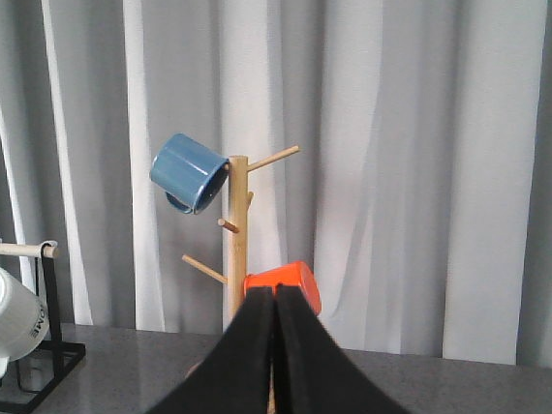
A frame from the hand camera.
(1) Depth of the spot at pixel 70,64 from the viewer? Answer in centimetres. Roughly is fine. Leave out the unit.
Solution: 66
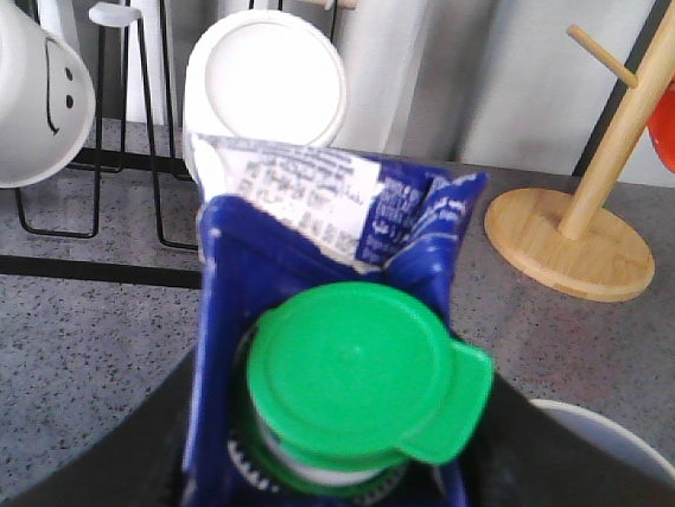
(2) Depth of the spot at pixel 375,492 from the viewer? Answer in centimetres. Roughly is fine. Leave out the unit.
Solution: 8
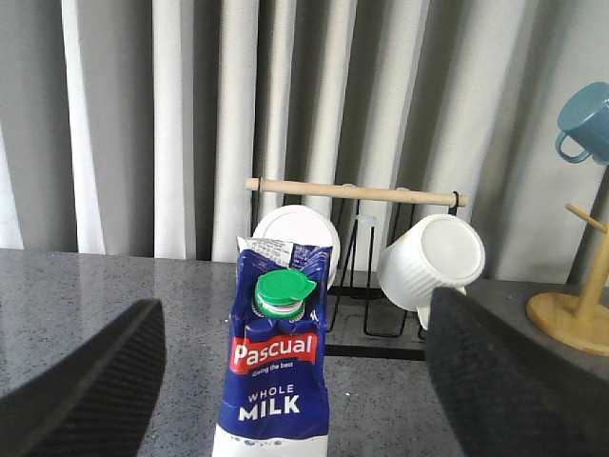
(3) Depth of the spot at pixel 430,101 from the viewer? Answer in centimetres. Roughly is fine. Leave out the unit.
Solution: 65
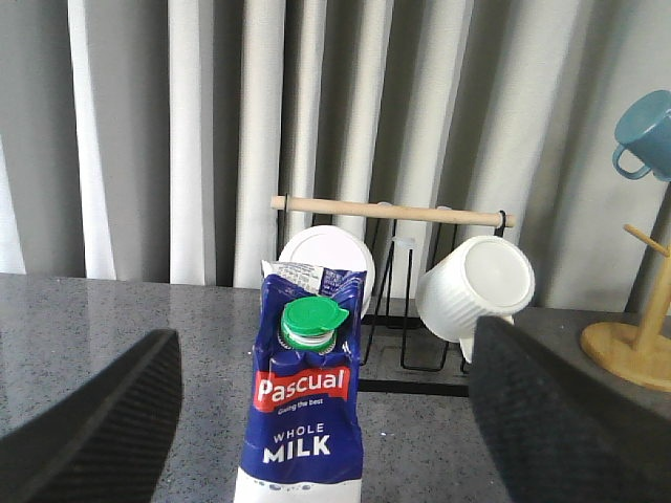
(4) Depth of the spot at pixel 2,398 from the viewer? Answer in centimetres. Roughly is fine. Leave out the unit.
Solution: 46
